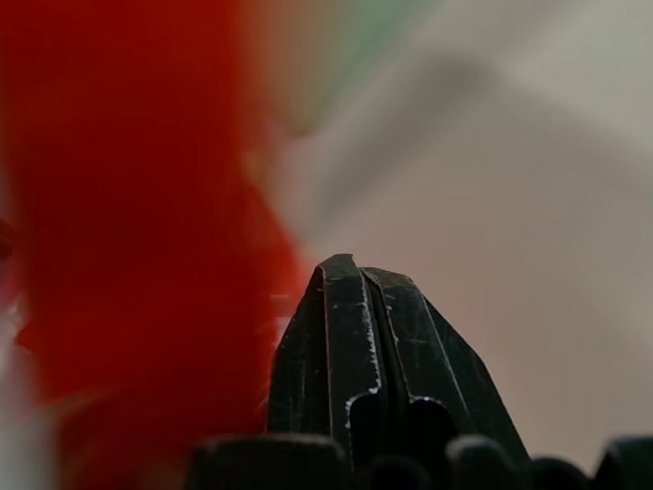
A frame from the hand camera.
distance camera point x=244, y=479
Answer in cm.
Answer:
5.3 cm
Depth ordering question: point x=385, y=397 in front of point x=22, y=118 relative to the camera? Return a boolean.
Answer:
true
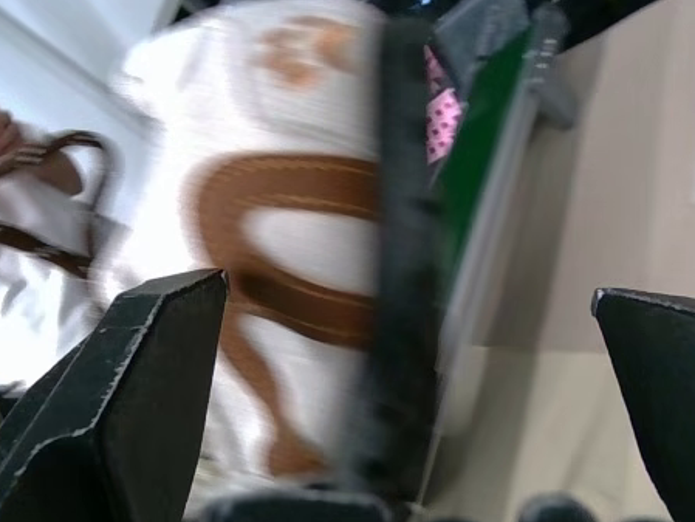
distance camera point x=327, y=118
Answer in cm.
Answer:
12.2 cm
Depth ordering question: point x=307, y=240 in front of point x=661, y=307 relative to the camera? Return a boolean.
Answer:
false
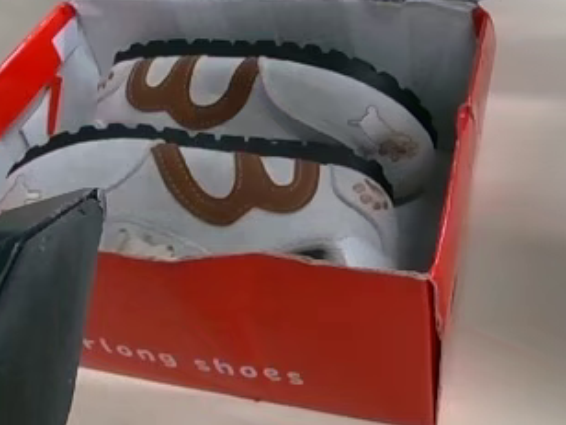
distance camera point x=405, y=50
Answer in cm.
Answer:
30.0 cm
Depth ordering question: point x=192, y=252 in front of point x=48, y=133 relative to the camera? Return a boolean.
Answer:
true
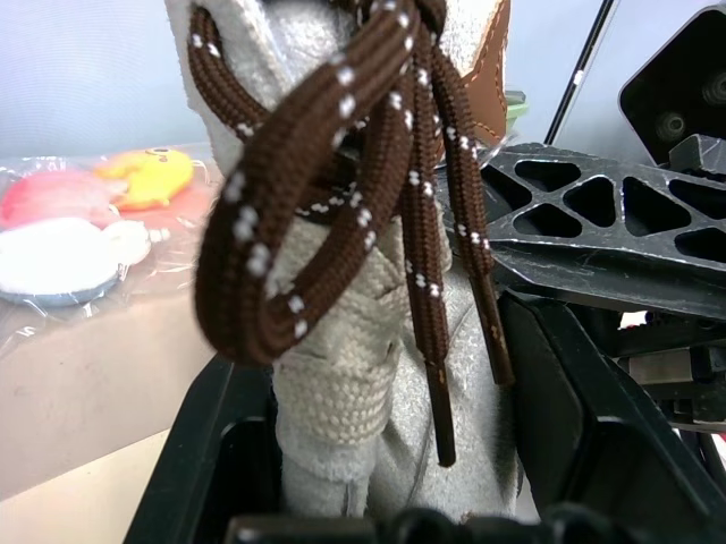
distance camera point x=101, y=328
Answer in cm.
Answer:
34.4 cm
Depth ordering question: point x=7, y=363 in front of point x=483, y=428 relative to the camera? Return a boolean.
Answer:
false
